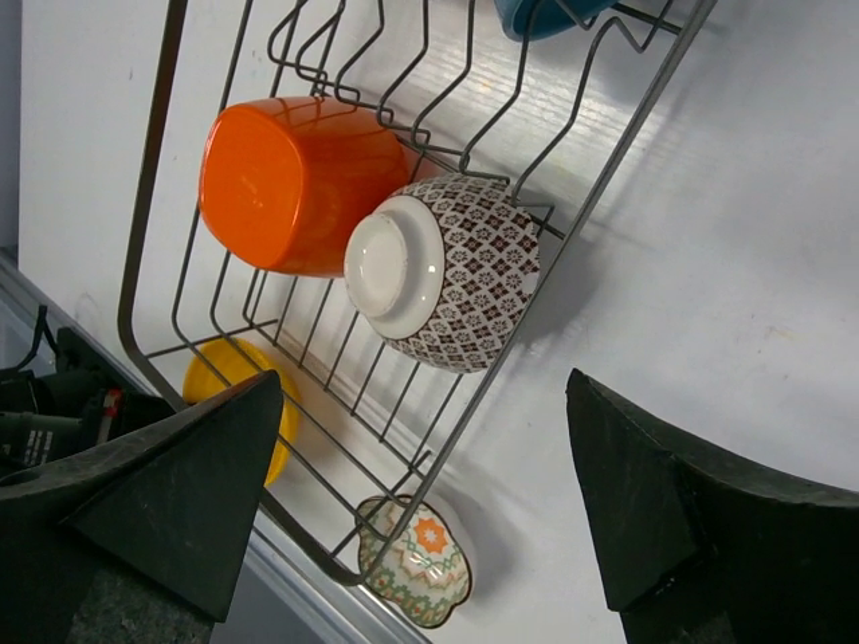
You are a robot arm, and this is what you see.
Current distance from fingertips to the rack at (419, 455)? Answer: 25.8 centimetres
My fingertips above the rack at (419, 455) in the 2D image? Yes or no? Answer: Yes
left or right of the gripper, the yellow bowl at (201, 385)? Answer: Left
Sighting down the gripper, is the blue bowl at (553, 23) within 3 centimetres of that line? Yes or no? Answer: No
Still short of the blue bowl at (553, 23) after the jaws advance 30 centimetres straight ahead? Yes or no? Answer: No
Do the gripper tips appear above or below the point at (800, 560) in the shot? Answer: Above
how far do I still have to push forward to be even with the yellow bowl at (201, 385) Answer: 17.2 centimetres
